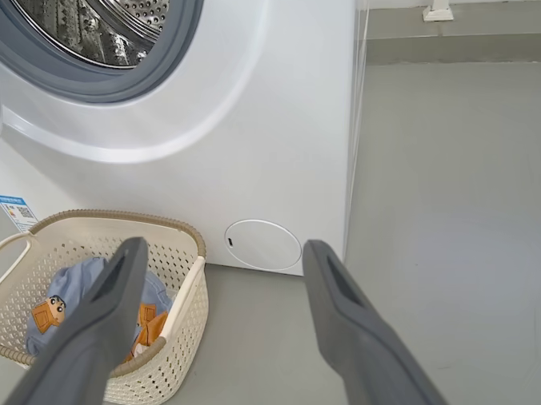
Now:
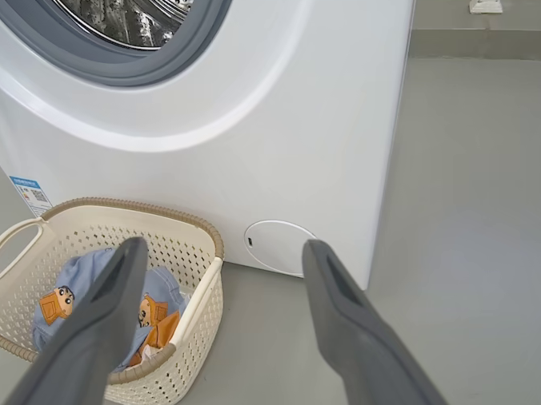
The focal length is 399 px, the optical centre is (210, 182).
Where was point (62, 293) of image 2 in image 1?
[54, 302]
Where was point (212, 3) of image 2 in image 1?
[182, 22]
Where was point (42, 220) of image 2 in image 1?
[30, 233]
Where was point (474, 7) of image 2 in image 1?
[427, 16]
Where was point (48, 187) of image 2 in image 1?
[33, 203]
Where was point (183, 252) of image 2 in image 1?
[168, 255]
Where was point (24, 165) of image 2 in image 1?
[10, 184]
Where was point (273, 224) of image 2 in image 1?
[250, 223]
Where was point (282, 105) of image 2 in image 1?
[250, 112]
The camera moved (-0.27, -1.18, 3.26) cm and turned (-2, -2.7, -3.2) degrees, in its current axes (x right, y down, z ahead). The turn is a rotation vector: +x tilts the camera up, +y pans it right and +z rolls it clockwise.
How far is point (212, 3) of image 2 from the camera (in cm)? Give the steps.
Same point in image 1: (182, 22)
Lens distortion: small
With the camera's turn undone = (182, 22) rotated by (2, 2.7, 3.2) degrees = (210, 5)
Shift in x = 210 - 212 = -2 px, too small to triangulate
Estimated depth ~ 34.0 cm
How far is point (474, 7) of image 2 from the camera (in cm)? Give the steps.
Same point in image 1: (427, 16)
Lens distortion: small
With the camera's turn undone = (427, 16) rotated by (2, 2.7, 3.2) degrees = (465, 8)
Shift in x = 465 - 474 = -9 px, too small to triangulate
Estimated depth ~ 89.3 cm
